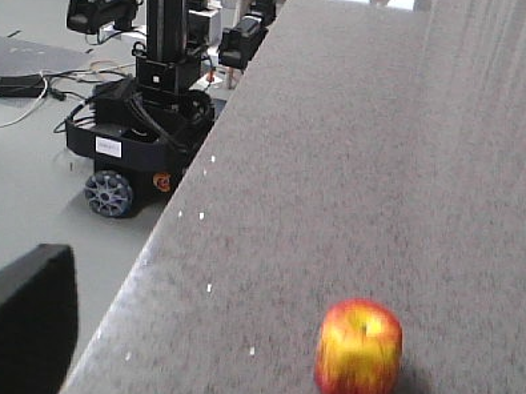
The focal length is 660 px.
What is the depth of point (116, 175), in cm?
201.3
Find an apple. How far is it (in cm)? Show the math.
Position in the image: (357, 361)
Endpoints: (317, 350), (398, 362)
Apparent size = √((398 − 317)² + (362 − 350)²) = 82 px
Real size ≈ 6.0 cm
Distance = focal length × real size ÷ apparent size = 660 × 6.0 ÷ 82 = 48.3 cm
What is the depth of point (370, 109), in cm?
99.3
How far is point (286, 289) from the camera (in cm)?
61.6
